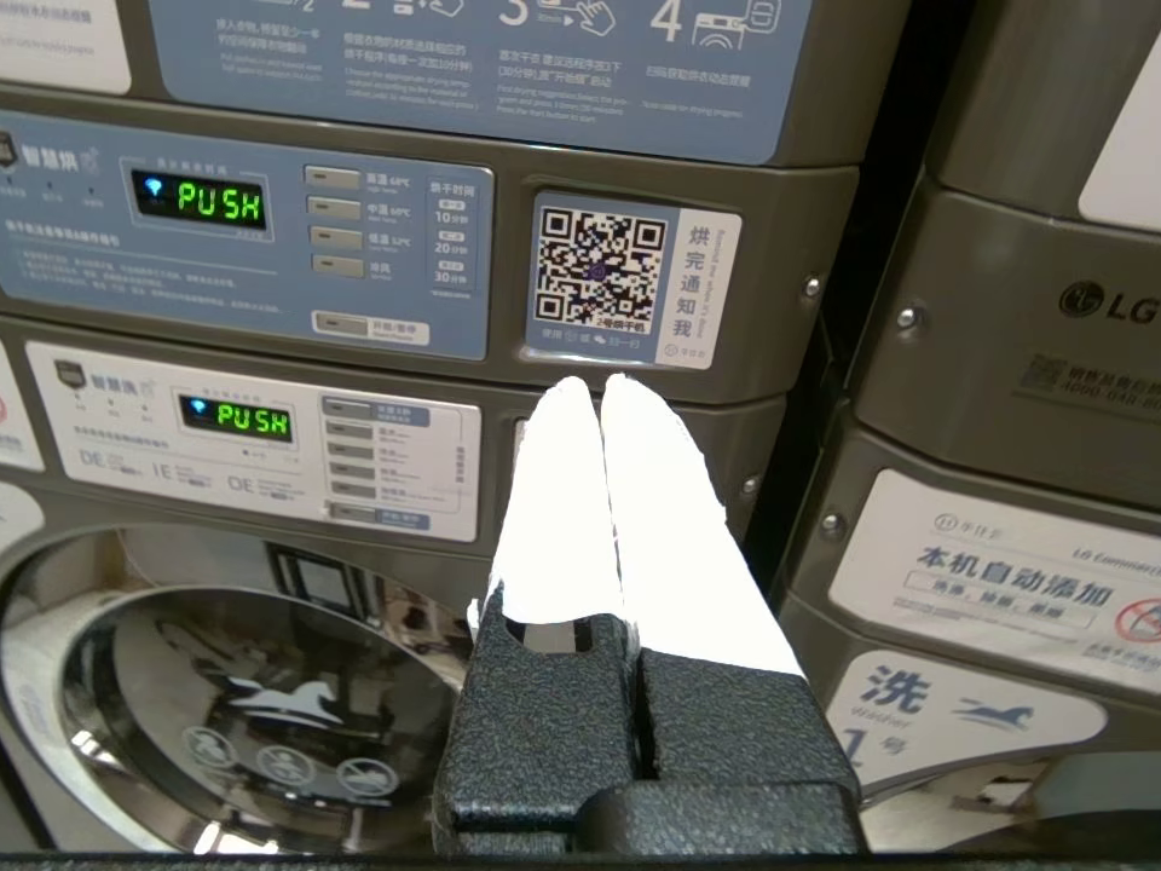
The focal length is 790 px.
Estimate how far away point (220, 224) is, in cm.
40.1
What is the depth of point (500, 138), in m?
0.363
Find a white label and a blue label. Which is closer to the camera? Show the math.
White label: pixel (1075, 596), depth ≈ 42.9 cm
Blue label: pixel (651, 76), depth ≈ 33.9 cm
Depths: 33.9 < 42.9
Closer: blue label
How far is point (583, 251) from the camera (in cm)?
39.0
